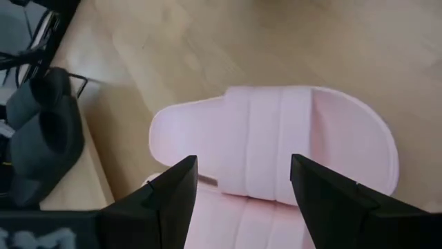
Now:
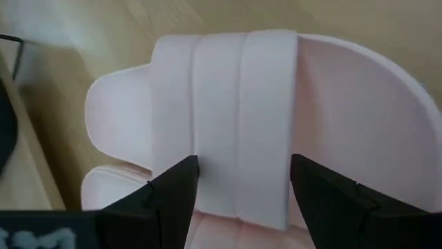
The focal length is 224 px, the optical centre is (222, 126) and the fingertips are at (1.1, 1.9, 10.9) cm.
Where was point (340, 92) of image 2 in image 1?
[341, 124]
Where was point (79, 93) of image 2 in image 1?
[135, 120]
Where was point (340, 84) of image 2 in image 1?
[341, 119]
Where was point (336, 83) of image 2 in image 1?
[338, 118]
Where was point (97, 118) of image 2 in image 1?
[159, 137]
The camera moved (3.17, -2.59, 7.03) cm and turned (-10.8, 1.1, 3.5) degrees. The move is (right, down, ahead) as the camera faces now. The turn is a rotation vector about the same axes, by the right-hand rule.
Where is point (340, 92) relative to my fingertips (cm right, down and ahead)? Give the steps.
Same point in image 1: (341, 124)
Lens distortion: small, but the parallax is too slight for a reliable depth
Depth ≈ 11.9 cm
Right of the camera = (x - centre x) * depth / focal length = (340 - 222) * 11.9 / 224 = 6.3 cm
Down from the camera = (y - centre y) * depth / focal length = (92 - 126) * 11.9 / 224 = -1.8 cm
From the fingertips = (right, down, depth) - fingertips = (6.3, -1.8, 11.9) - (1.1, 1.9, 10.9) = (5.2, -3.7, 1.0) cm
If I closed now, would that point be between the fingertips? no
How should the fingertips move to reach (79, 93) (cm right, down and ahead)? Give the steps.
Same point in image 1: (135, 120)
Lens distortion: small
With the camera's turn undone = (135, 120) rotated by (10.8, -1.1, -3.5) degrees = (127, 83)
Shift in x = 127 - 79 = 48 px
Pixels from centre = 127 - 222 = -95 px
Depth = (focal length * move right - pixels from centre * move ahead) / shift = (224 * 3.17 - (-95) * 7.03) / 48 = (710.08 - (-667.85)) / 48 = 1377.93 / 48 = 28.7 cm
Right of the camera ≈ -18.5 cm
Down from the camera ≈ -4.3 cm
From the fingertips = (right, down, depth) - fingertips = (-18.5, -4.3, 28.7) - (1.1, 1.9, 10.9) = (-19.6, -6.2, 17.8) cm
If I closed now, would that point be between the fingertips? no
